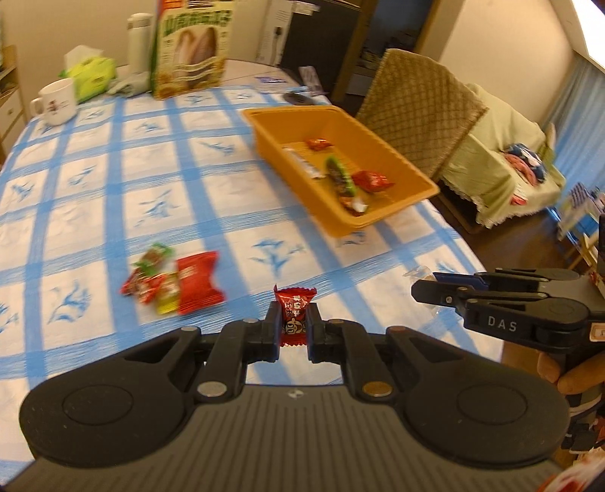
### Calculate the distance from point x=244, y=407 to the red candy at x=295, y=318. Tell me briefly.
The red candy at x=295, y=318 lies at a distance from point x=244, y=407 of about 91 mm.

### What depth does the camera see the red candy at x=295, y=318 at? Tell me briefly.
The range from the camera to the red candy at x=295, y=318 is 144 mm.

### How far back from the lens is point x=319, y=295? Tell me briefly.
The range from the camera to point x=319, y=295 is 311 mm.

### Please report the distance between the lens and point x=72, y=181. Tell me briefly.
The z-distance from the camera to point x=72, y=181 is 326 mm.

